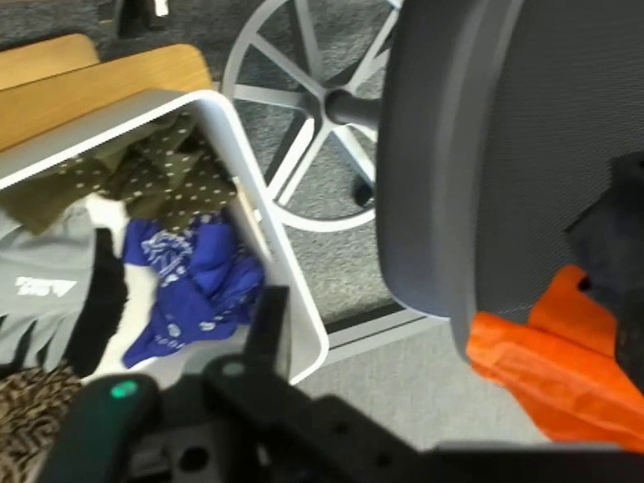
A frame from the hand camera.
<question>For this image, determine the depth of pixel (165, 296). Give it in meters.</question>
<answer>about 0.64 m</answer>
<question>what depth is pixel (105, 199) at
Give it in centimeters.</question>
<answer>about 60 cm</answer>
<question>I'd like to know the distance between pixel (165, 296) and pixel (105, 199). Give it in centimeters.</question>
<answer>about 12 cm</answer>
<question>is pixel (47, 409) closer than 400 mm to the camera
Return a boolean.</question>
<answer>false</answer>
